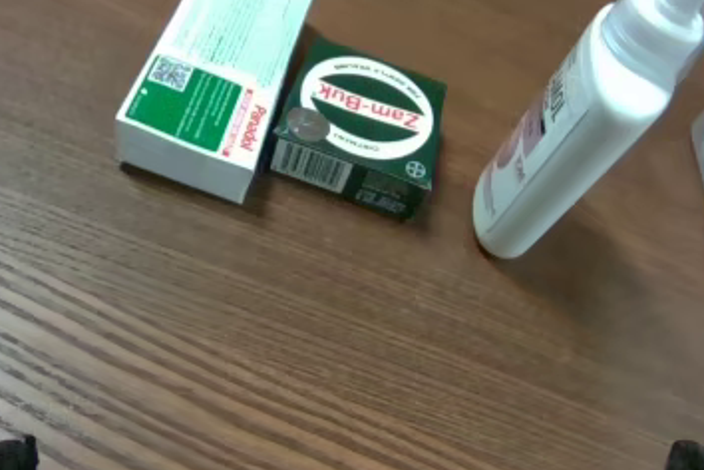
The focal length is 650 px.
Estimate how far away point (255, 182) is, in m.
0.257
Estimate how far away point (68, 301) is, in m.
0.211
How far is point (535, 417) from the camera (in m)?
0.240
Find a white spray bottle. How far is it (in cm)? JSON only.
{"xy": [611, 88], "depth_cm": 19.9}
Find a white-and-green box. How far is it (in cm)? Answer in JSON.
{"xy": [199, 106], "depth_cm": 23.6}
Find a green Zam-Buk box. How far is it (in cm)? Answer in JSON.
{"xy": [358, 126], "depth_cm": 25.6}
